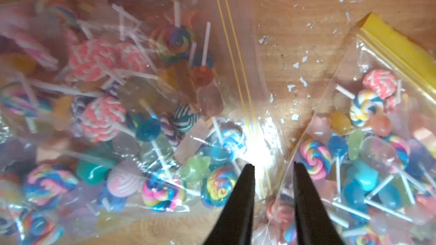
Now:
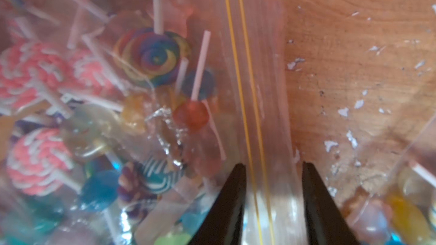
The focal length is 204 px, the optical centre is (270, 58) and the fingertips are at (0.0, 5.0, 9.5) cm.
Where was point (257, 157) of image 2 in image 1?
[247, 102]
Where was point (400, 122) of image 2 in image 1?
[329, 66]
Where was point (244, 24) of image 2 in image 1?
[230, 18]
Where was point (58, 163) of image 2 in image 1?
[115, 118]
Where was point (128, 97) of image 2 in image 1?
[160, 70]
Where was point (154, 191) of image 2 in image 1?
[182, 128]
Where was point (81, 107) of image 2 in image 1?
[129, 78]
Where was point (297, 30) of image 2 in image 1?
[262, 18]
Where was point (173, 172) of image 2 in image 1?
[193, 114]
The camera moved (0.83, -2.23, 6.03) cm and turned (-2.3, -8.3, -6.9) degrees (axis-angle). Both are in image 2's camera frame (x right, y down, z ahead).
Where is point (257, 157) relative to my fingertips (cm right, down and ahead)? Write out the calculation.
Match in image 1: (247, 102)
Lens distortion: small
With the camera's turn undone = (247, 102) rotated by (2.3, 8.3, 6.9) degrees = (272, 92)
Shift in y = 92 - 157 = -65 px
Pixels from centre = 92 - 58 = 34 px
Depth = (focal length * move down - pixels from centre * move ahead) / shift = (204 * (-2.23) - 34 * 6.03) / (-65) = (-454.92 - 205.02) / (-65) = -659.94 / (-65) = 10.2 cm
Right of the camera: about -0.7 cm
Down from the camera: about 4.6 cm
Offset = (right, down, depth) - fingertips = (-0.7, 4.6, 10.2) - (0.0, 5.0, 9.5) = (-0.7, -0.4, 0.7) cm
Between the fingers? maybe
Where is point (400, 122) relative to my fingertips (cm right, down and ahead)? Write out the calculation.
Match in image 1: (329, 66)
Lens distortion: small
With the camera's turn undone = (329, 66) rotated by (2.3, 8.3, 6.9) degrees = (361, 67)
Shift in y = 67 - 122 = -55 px
Pixels from centre = 67 - 58 = 9 px
Depth = (focal length * move down - pixels from centre * move ahead) / shift = (204 * (-2.23) - 9 * 6.03) / (-55) = (-454.92 - 54.27) / (-55) = -509.19 / (-55) = 9.3 cm
Right of the camera: about 5.9 cm
Down from the camera: about 2.7 cm
Offset = (right, down, depth) - fingertips = (5.9, 2.7, 9.3) - (0.0, 5.0, 9.5) = (5.9, -2.3, -0.2) cm
Between the fingers? no
